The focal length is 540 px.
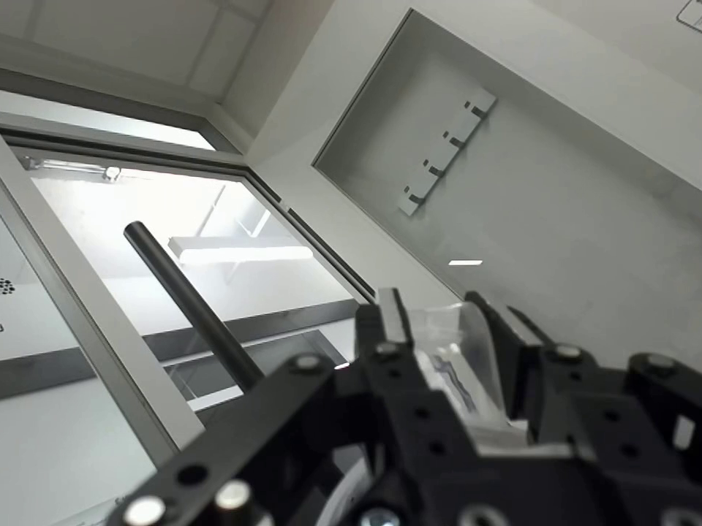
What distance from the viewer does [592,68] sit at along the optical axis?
157.4cm

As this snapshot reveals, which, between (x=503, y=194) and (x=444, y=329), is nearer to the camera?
(x=444, y=329)

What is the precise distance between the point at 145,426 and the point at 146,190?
93.8 cm

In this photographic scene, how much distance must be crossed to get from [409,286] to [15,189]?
1243 millimetres

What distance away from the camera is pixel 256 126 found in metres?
2.159

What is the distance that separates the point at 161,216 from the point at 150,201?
0.242 feet

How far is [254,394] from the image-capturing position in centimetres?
10.8

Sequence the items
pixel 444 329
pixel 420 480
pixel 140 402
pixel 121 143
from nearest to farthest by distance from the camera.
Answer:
pixel 420 480 → pixel 444 329 → pixel 140 402 → pixel 121 143

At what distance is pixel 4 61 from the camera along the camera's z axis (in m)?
1.405

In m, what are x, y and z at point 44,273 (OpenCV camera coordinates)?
(-0.583, 0.020, 1.005)

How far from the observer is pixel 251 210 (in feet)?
8.024

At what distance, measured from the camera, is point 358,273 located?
2006 millimetres

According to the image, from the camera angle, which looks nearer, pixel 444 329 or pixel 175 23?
pixel 444 329

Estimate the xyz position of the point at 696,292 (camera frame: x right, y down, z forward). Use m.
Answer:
(0.963, 0.083, 1.531)

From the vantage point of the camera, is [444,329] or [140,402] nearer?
[444,329]

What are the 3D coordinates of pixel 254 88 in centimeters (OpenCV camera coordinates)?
(-38.3, -69.7, 212.9)

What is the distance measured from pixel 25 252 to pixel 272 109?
1.287m

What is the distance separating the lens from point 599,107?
61.90 inches

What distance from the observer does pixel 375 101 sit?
6.298 feet

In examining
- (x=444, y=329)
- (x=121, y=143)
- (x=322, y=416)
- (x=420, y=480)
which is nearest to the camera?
(x=420, y=480)

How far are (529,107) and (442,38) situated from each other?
1.243 feet

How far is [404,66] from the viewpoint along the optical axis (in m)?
1.846

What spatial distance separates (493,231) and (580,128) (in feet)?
1.323
